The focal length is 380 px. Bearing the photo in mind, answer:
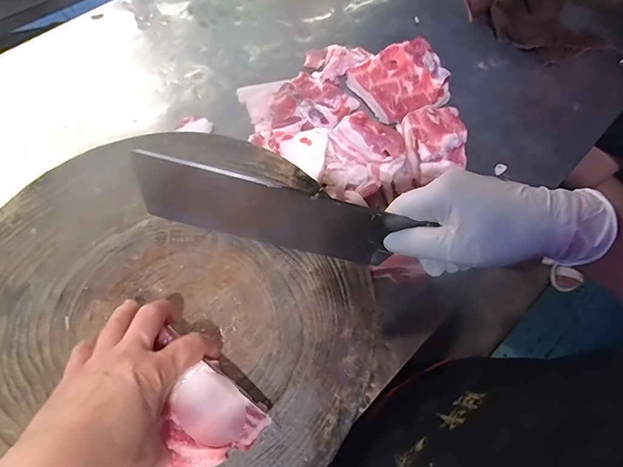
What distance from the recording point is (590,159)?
0.900 meters

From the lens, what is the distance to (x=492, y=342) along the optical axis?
1.247 meters

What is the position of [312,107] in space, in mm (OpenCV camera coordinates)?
(1, -180, 548)

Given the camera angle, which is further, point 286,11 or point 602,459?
point 286,11

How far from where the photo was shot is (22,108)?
0.605 meters

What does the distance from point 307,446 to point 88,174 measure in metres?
0.357

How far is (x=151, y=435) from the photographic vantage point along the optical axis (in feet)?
0.808

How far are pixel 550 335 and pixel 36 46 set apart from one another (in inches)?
54.97

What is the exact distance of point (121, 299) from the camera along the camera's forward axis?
0.368 metres

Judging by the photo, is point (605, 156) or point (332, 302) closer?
point (332, 302)

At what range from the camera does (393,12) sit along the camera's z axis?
0.700 m

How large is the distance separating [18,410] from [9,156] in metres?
0.406

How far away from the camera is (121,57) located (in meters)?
0.636

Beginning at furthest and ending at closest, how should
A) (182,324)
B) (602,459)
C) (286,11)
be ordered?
1. (286,11)
2. (182,324)
3. (602,459)

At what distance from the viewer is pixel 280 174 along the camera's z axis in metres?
0.437

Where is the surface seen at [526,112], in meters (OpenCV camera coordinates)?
(0.345, -0.194, 0.617)

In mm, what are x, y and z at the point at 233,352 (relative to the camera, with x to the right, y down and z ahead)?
(-72, 110, 353)

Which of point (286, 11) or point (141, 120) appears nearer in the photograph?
point (141, 120)

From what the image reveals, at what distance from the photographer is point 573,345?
1.099 metres

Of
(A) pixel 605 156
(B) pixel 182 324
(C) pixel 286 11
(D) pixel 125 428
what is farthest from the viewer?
(A) pixel 605 156

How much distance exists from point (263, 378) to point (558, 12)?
0.748m

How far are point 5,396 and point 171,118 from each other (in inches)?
16.46

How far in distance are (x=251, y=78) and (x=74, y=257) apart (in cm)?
40.7
